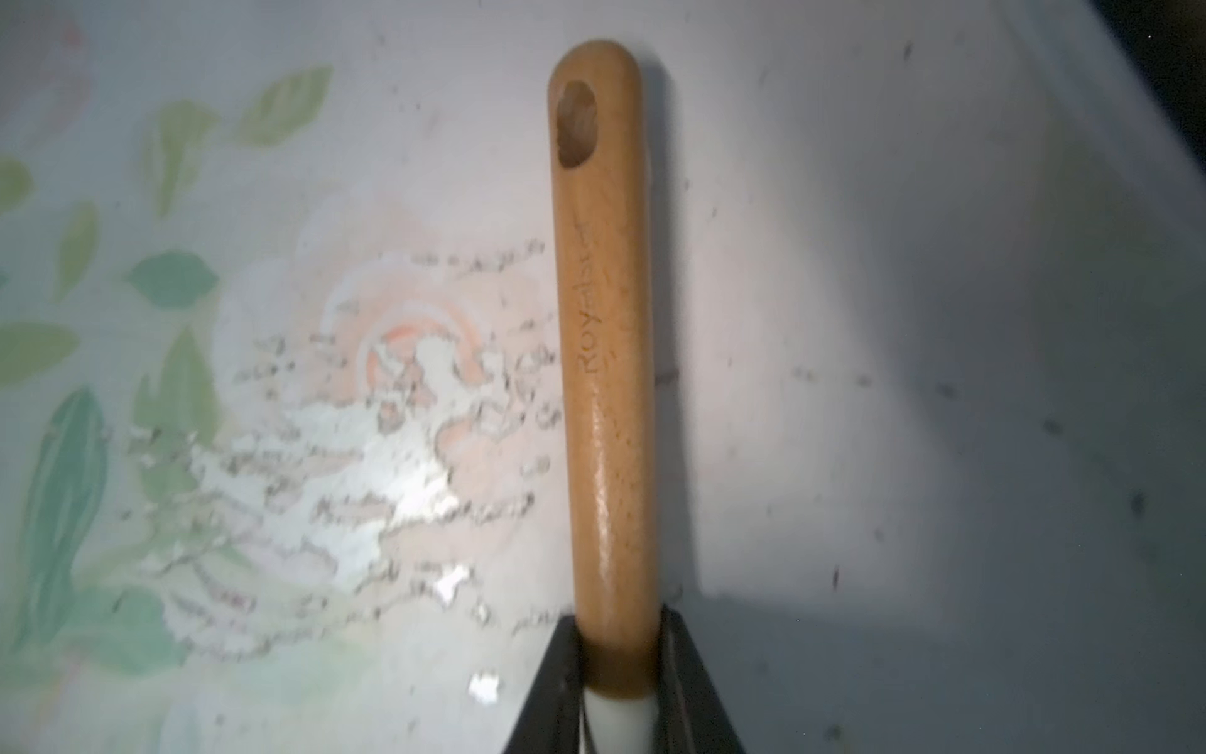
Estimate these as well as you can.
To pick up the wooden handle, how wide is it across? 0.7 inches
